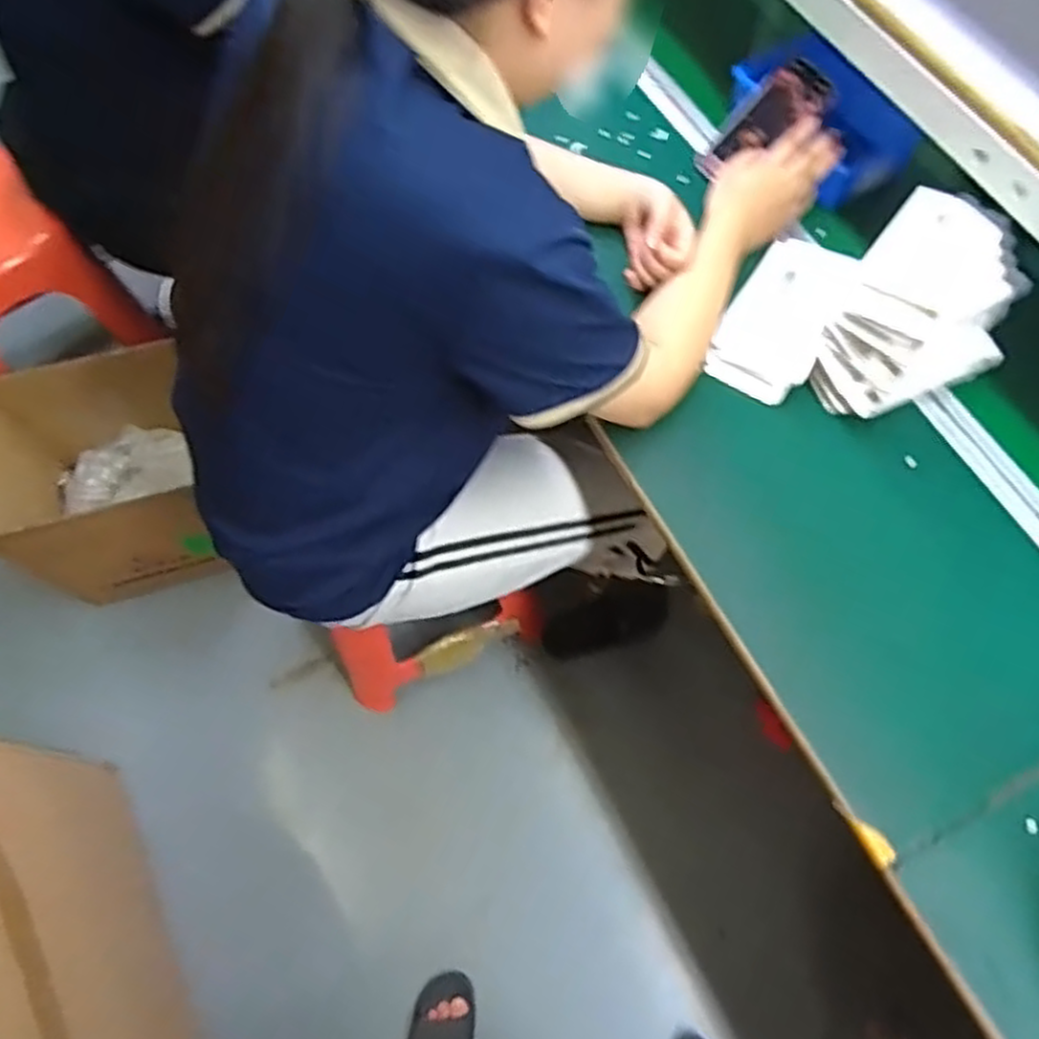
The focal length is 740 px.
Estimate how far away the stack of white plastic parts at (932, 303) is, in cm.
69.6
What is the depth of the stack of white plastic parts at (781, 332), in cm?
76.4
